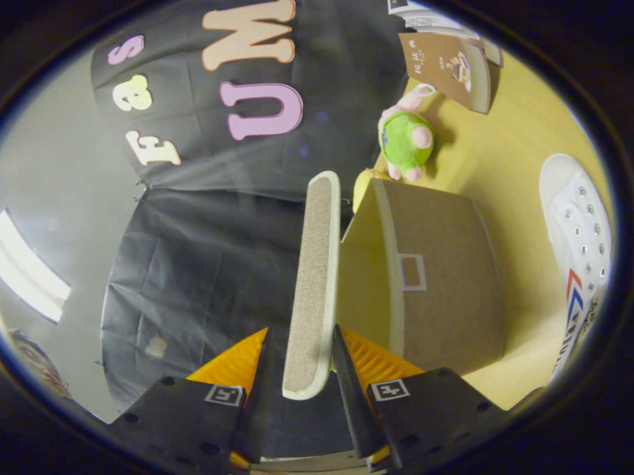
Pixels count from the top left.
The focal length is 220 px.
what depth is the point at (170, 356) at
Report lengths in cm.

66.1 centimeters

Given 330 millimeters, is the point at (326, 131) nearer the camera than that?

no

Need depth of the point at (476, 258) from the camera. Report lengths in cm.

20.5 centimeters

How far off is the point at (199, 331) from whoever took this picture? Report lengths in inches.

29.4 inches

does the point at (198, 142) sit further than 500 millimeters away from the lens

yes

